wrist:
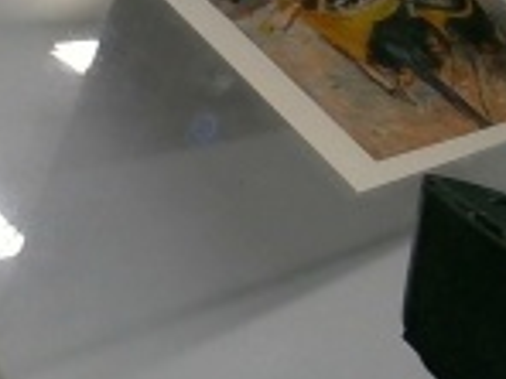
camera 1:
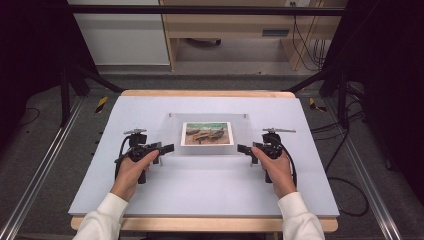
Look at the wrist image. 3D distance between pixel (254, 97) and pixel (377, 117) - 3.2cm
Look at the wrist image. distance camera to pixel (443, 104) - 18.7cm
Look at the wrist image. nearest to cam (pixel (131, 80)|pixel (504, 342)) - Pixel (504, 342)
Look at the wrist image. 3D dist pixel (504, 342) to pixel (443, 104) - 10.7cm
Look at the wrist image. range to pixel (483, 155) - 18.4cm
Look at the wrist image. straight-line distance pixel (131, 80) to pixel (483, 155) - 8.9cm
